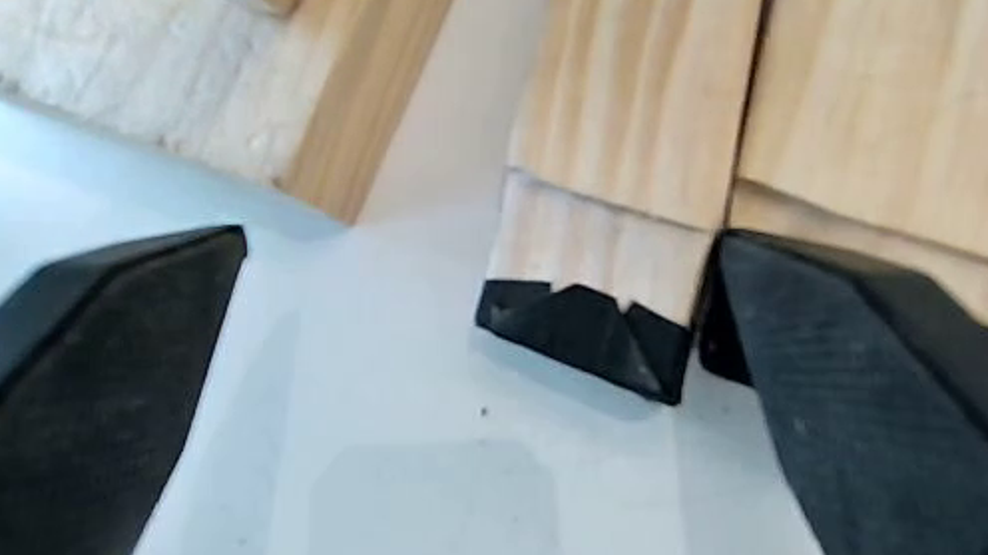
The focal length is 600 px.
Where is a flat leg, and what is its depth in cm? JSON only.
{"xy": [634, 180], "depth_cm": 10.2}
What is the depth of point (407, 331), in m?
0.121
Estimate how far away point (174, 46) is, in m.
0.122
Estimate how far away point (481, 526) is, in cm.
10.8
